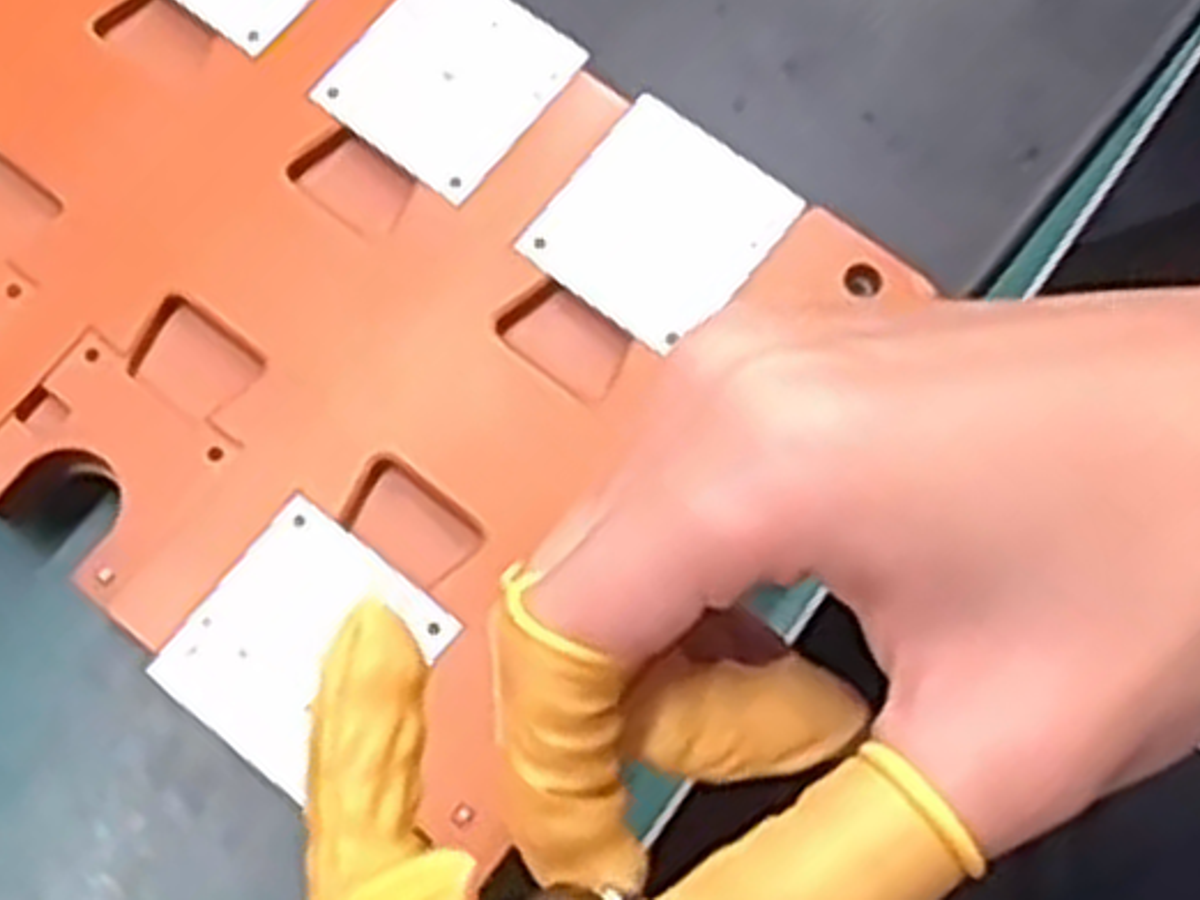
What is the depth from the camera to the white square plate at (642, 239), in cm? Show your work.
Edges: (724, 143), (589, 306)
Actual size across the view ≈ 4.6 cm
Apparent size = √((724 − 589)² + (306 − 143)²) = 212 px
Focal length ≈ 1720 px
Depth = focal length × actual size ÷ apparent size = 1720 × 4.6 ÷ 212 = 37.3 cm
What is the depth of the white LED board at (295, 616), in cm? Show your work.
Edges: (383, 558), (222, 740)
Actual size across the view ≈ 4.9 cm
Apparent size = √((383 − 222)² + (740 − 558)²) = 243 px
Depth = focal length × actual size ÷ apparent size = 1720 × 4.9 ÷ 243 = 34.7 cm
